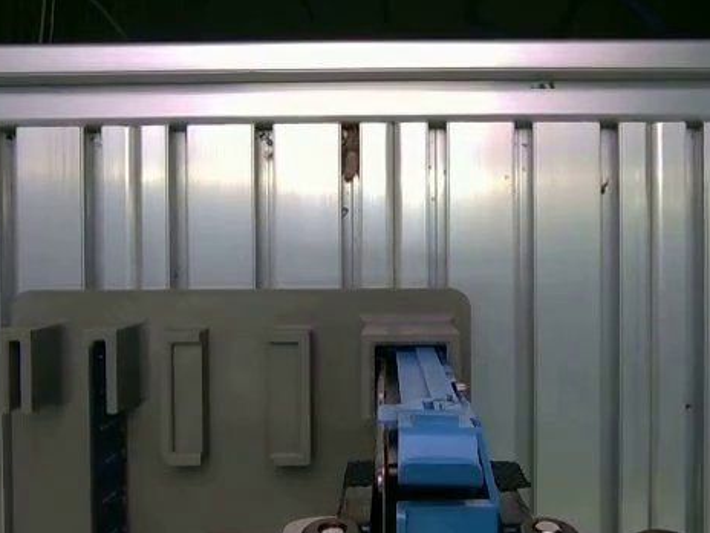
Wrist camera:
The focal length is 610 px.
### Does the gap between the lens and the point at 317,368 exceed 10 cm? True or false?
true

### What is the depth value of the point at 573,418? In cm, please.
Roughly 27.8 cm from the viewpoint.

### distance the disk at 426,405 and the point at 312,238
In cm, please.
Close to 14.3 cm.

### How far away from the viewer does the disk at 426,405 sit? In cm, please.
About 15.2 cm.

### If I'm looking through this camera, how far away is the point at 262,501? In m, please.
Somewhere near 0.277 m.

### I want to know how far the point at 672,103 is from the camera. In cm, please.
Maybe 26.9 cm.

